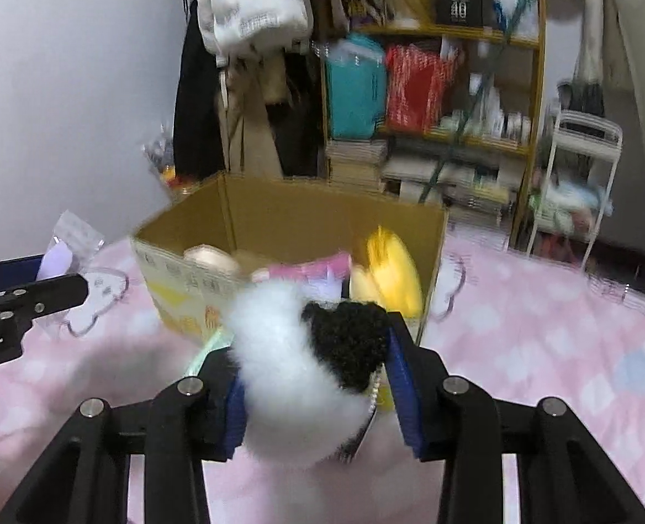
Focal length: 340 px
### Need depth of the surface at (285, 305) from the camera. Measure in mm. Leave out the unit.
103

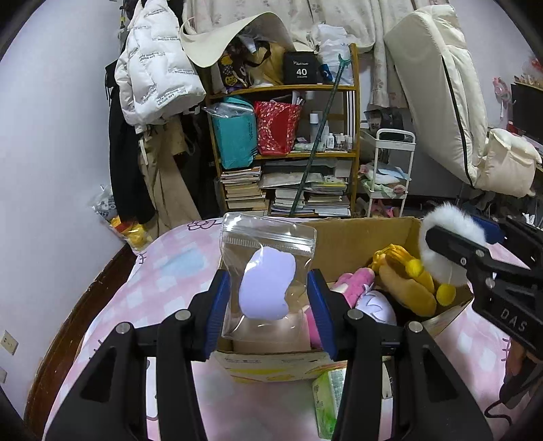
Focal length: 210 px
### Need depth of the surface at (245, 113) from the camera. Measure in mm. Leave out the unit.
808

